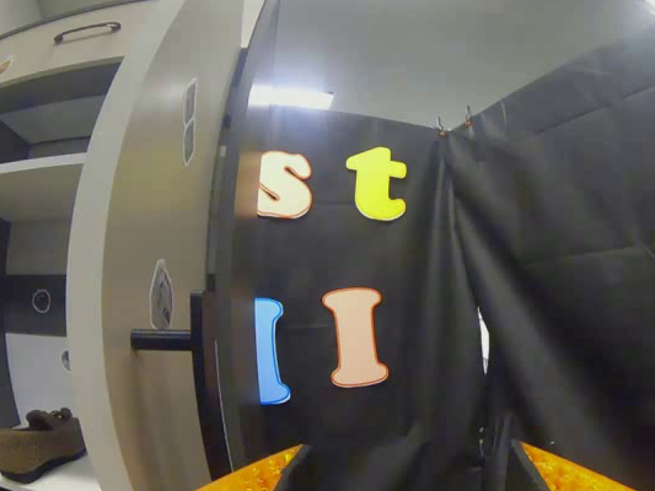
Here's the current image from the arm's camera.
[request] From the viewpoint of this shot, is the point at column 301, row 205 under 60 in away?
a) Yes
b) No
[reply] a) Yes
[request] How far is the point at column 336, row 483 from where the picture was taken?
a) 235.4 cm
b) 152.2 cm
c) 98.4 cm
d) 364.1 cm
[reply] c) 98.4 cm
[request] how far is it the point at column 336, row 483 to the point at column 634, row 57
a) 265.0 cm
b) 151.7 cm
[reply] b) 151.7 cm
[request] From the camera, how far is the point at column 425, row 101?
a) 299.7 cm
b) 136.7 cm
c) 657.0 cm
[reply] b) 136.7 cm
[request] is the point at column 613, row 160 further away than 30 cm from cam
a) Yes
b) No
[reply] a) Yes
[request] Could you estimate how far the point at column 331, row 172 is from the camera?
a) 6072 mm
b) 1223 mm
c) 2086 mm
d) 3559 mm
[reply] b) 1223 mm
